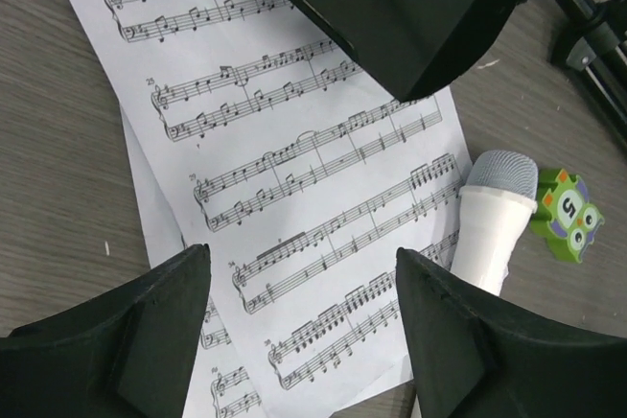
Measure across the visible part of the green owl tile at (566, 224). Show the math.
Physical size ≈ 7.0 cm
Endpoints: (560, 259), (575, 174)
Apparent size = sqrt((575 - 560)^2 + (259 - 174)^2) = 86 px
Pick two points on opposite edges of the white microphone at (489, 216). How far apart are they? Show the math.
Physical size ≈ 4.2 cm
Endpoints: (460, 204), (523, 231)
Apparent size = sqrt((523 - 460)^2 + (231 - 204)^2) = 69 px
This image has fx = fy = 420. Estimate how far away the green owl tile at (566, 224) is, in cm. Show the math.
Depth = focal length * physical size / apparent size = 420 * 7.0 / 86 = 34.2 cm
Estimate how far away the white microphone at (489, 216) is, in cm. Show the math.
Depth = focal length * physical size / apparent size = 420 * 4.2 / 69 = 25.6 cm
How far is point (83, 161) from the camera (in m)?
0.204
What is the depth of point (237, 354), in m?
0.233
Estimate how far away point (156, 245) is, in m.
0.211
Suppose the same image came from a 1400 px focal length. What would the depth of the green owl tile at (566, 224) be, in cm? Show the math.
Depth = focal length * physical size / apparent size = 1400 * 7.0 / 86 = 114.0 cm
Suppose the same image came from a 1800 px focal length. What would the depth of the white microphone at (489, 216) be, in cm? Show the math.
Depth = focal length * physical size / apparent size = 1800 * 4.2 / 69 = 109.6 cm
